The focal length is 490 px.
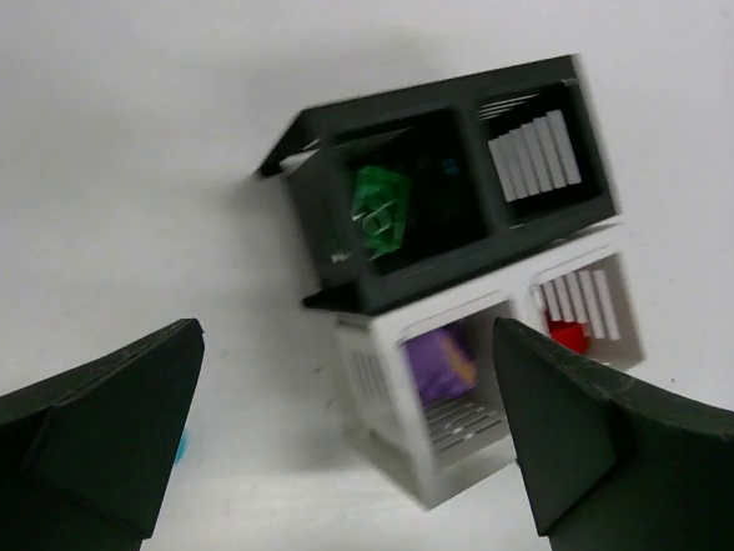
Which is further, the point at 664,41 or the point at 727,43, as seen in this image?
the point at 727,43

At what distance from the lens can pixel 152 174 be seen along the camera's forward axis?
1.082 feet

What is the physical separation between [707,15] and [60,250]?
708mm

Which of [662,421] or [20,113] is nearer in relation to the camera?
[662,421]

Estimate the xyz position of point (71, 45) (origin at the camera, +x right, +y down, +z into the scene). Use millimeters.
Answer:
(-193, -150, 314)

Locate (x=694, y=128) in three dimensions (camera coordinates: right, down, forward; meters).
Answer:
(0.370, -0.166, 0.548)

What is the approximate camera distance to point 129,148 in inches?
12.78

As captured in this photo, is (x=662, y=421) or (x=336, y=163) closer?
(x=662, y=421)

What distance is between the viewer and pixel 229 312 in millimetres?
345

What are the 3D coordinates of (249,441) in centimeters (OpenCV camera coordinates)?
(-8.4, 11.8, 34.7)

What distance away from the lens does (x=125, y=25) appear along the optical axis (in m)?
0.327

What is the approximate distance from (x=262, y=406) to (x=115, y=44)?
0.269 m

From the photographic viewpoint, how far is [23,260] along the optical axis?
11.77 inches

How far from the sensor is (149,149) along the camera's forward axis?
12.97 inches

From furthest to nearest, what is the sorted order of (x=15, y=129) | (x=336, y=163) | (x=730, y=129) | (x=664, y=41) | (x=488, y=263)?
(x=730, y=129) → (x=664, y=41) → (x=15, y=129) → (x=488, y=263) → (x=336, y=163)

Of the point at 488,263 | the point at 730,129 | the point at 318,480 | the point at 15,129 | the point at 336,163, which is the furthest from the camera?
the point at 730,129

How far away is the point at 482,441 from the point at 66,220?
0.953 feet

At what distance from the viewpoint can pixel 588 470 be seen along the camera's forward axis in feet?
0.286

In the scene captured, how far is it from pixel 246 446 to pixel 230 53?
0.933 feet

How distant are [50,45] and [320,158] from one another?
0.213 metres

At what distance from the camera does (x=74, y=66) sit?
31.4 cm

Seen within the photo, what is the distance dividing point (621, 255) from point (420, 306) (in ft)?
0.492

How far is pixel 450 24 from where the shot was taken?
0.428m
